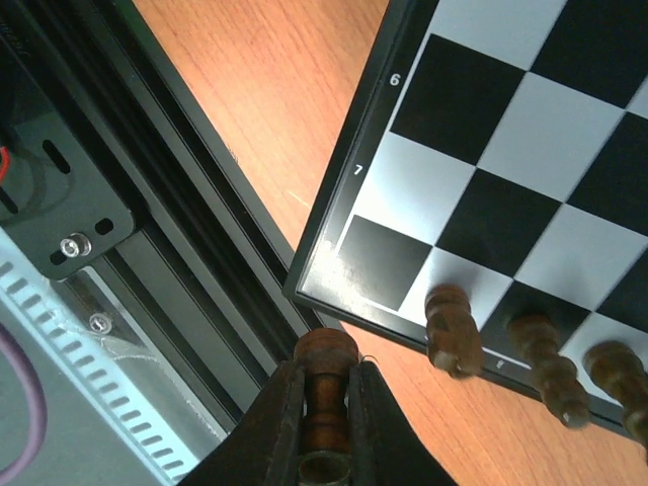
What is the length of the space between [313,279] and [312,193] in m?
0.035

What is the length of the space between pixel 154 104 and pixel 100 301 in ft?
0.345

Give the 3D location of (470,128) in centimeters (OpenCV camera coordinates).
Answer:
(4.7, -3.7, 12.8)

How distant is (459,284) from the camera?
149 mm

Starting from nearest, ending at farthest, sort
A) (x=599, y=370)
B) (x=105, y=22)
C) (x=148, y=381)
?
1. (x=599, y=370)
2. (x=105, y=22)
3. (x=148, y=381)

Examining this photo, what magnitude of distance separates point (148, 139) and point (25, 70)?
0.051 metres

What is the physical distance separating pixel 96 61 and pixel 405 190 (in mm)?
150

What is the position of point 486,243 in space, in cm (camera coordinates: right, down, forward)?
(5.8, 0.0, 14.1)

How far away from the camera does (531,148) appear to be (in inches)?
4.99

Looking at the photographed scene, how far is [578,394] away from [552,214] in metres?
0.057

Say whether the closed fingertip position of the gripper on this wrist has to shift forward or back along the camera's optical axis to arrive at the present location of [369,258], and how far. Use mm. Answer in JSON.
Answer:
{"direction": "forward", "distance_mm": 57}

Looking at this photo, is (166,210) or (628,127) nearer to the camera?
(628,127)

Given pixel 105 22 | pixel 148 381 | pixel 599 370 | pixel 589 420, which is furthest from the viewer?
pixel 148 381

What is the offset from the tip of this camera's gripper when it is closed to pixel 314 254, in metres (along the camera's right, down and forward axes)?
(-0.005, -0.029, 0.060)

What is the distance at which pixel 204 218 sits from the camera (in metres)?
0.199

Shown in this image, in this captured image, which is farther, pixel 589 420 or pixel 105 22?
pixel 105 22

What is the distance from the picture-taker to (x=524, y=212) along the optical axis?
0.442ft

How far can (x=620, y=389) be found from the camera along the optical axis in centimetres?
13.5

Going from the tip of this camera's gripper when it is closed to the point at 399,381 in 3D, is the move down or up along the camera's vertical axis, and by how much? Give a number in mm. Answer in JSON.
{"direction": "down", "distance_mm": 34}

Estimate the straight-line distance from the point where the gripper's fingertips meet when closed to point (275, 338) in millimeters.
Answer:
119

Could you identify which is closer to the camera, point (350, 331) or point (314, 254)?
point (314, 254)

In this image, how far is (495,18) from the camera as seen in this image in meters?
0.115

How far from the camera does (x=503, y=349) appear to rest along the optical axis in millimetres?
157

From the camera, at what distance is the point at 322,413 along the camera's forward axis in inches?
3.32

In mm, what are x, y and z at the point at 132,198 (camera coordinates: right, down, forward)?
(-86, -20, 177)

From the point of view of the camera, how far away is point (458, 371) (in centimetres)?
12.1

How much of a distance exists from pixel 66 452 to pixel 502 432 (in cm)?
27.5
